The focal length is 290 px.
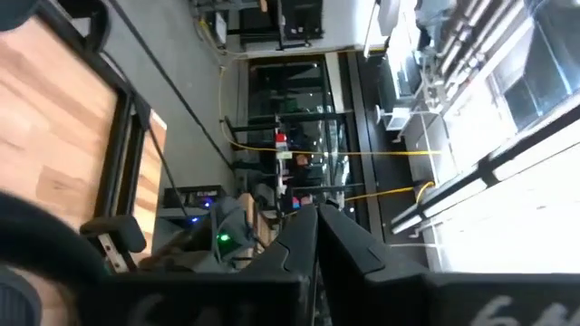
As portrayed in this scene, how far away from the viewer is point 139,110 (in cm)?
57.5

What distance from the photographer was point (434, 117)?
4227 millimetres

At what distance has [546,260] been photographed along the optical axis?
95.06 inches

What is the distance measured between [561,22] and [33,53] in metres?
3.292

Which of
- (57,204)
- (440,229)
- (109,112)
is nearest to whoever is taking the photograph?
(57,204)

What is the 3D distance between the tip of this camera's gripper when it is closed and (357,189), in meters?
4.579

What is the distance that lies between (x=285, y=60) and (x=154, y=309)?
5.457 meters

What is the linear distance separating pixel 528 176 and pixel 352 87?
314.2 centimetres

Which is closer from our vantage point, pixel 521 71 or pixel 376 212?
pixel 521 71

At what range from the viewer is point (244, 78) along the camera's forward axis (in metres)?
5.112

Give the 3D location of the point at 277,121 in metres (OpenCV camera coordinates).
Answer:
(-0.231, -0.703, 4.707)

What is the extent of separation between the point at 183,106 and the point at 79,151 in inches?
104.07

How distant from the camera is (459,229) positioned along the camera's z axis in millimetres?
3499

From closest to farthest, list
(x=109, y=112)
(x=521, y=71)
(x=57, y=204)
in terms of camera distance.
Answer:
(x=57, y=204) → (x=109, y=112) → (x=521, y=71)

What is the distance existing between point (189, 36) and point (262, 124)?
1.916m

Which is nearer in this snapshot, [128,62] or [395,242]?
[128,62]

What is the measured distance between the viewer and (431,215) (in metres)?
3.537

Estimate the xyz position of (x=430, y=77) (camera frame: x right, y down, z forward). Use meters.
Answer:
(1.973, -1.257, 4.151)

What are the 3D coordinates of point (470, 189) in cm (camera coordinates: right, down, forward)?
(173.8, 23.4, 283.6)

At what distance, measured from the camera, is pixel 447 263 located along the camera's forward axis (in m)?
3.769

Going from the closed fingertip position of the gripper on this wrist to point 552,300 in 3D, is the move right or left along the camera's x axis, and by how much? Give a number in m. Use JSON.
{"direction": "right", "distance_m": 0.020}

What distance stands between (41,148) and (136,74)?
2039 millimetres

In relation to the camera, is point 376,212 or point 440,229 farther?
point 376,212

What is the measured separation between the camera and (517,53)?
2.827m

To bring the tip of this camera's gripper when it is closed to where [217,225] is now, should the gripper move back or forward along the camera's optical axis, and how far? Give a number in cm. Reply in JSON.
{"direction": "forward", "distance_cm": 26.4}

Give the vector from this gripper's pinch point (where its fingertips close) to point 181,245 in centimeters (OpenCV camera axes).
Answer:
(-15.9, 8.9, 28.5)

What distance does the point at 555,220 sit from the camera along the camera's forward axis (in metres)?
2.301
